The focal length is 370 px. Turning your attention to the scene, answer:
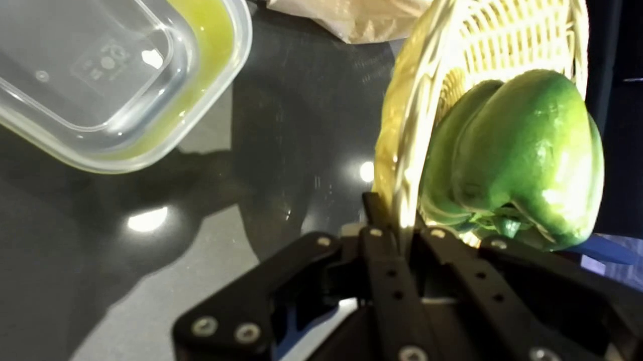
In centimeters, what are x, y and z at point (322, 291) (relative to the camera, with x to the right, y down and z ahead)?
(0.0, 3.6, 12.0)

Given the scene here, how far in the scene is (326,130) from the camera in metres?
0.313

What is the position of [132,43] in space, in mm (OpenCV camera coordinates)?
(-113, -82, 219)

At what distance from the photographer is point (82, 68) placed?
204 millimetres

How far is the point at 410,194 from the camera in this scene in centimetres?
13.6

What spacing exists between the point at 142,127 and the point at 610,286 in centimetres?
23.0

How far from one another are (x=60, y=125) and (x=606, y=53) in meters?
1.614

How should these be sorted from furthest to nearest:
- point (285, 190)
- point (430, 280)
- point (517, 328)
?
1. point (285, 190)
2. point (430, 280)
3. point (517, 328)

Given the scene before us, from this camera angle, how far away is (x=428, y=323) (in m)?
0.079

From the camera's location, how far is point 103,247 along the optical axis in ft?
0.710

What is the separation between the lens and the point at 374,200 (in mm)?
155

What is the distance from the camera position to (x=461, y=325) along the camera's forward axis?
8.9 centimetres

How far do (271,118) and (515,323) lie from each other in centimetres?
23.0

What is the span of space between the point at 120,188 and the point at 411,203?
175 mm

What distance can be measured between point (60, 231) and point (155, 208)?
0.050 meters

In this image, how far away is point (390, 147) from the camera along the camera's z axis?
0.147 m

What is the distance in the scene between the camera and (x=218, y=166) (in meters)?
0.256

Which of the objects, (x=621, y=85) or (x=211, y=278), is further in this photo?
(x=621, y=85)

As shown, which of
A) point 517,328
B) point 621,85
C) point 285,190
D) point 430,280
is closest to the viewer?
point 517,328

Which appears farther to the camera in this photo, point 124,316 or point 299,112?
point 299,112

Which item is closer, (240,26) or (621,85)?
(240,26)

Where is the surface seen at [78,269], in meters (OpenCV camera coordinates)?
(-0.139, 0.050, 0.209)

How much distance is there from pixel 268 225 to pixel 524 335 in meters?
0.224
